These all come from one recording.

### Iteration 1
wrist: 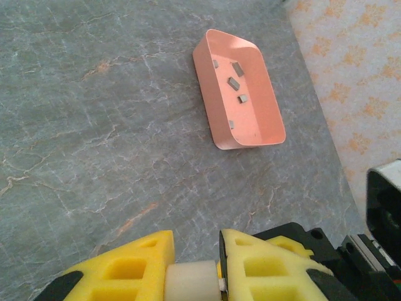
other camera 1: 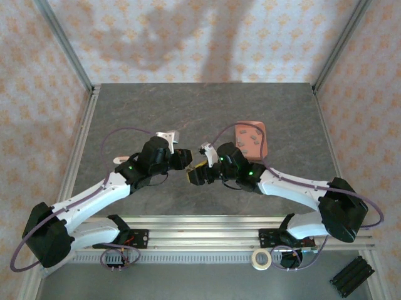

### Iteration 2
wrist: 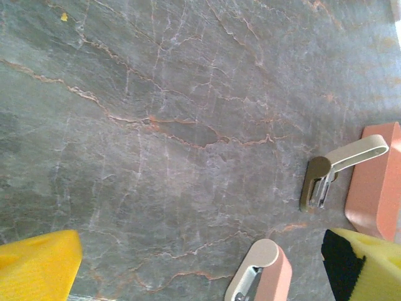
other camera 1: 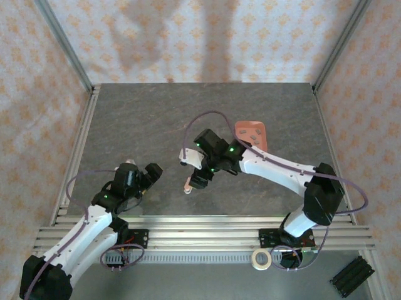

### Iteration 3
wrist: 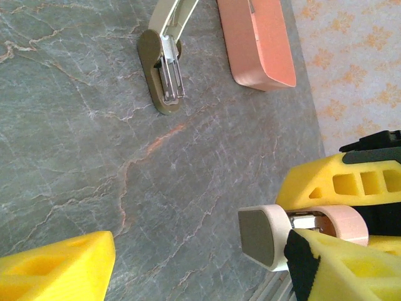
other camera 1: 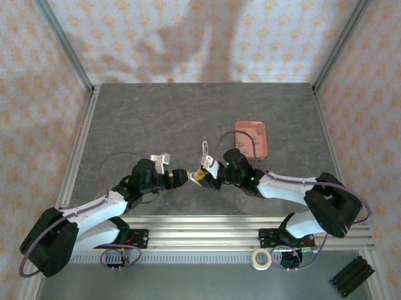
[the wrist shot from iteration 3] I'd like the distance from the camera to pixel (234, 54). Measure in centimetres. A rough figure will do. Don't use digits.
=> thirty-one centimetres
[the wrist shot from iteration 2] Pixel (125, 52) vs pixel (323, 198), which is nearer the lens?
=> pixel (125, 52)
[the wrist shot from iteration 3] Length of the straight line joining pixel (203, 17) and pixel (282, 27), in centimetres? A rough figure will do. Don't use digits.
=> sixteen centimetres
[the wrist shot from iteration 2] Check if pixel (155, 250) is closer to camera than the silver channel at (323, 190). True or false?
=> true
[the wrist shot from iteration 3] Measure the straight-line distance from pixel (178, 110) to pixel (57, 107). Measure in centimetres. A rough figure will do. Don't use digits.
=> eleven centimetres
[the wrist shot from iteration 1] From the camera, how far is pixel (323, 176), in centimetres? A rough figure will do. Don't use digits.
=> fifty-four centimetres
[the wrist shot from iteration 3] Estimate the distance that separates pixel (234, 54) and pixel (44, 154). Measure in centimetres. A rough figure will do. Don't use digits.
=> twenty-five centimetres
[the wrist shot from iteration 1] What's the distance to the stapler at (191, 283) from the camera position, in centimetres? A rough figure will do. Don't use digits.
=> seven centimetres
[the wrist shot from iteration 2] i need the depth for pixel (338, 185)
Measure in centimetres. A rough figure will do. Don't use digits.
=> thirty-six centimetres
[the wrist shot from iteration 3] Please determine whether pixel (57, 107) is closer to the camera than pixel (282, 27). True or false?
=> true
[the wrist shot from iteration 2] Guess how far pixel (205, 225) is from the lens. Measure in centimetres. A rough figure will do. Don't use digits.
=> eighteen centimetres
